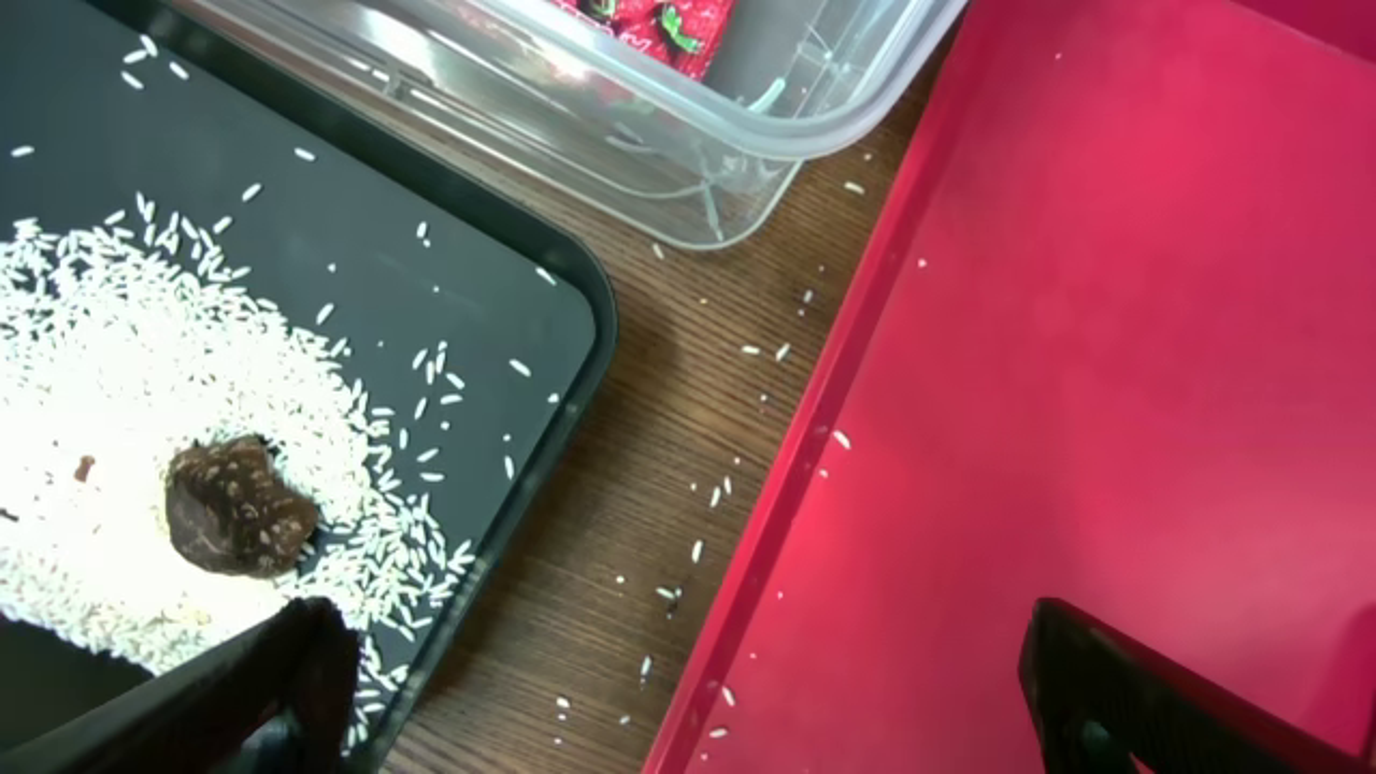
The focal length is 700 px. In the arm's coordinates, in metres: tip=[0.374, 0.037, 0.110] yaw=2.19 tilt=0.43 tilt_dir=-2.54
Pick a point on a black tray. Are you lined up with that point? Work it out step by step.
Black tray: pixel (323, 194)
Spot straight below the gripper: (680, 488)
Error right in the picture: about -0.107 m
Error up in the picture: about 0.087 m
Picture right, in the arm's axes = (cos(yaw), sin(yaw)) = (cos(2.19), sin(2.19)) = (-0.580, 0.814)
Picture up, in the arm's axes = (-sin(yaw), cos(yaw)) = (-0.814, -0.580)
Move = error right * picture right + error up * picture up = -0.107 * (-0.580, 0.814) + 0.087 * (-0.814, -0.580) = (-0.009, -0.138) m
New position = tip + move = (0.374, 0.037) + (-0.009, -0.138) = (0.365, -0.101) m
Length of the move = sqrt((-0.009)^2 + (-0.138)^2) = 0.138 m
Lined up (within 0.02 m)? 0.138 >= 0.02, so no
